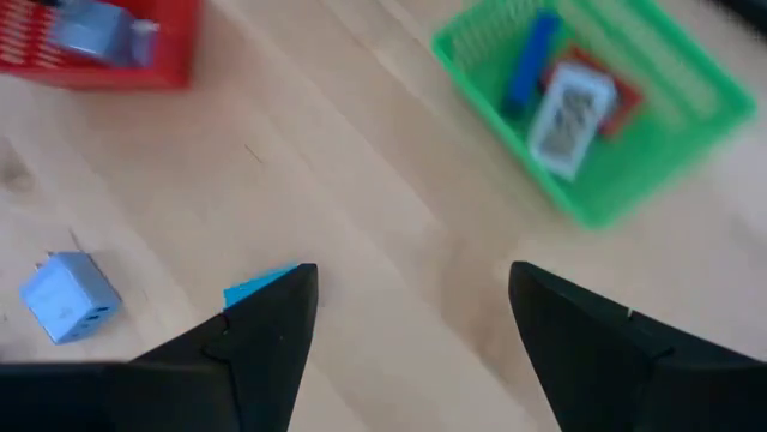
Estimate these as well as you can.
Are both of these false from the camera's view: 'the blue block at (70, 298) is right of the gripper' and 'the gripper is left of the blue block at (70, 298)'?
Yes

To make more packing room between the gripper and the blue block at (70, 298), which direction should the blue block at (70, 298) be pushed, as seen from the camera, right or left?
Left

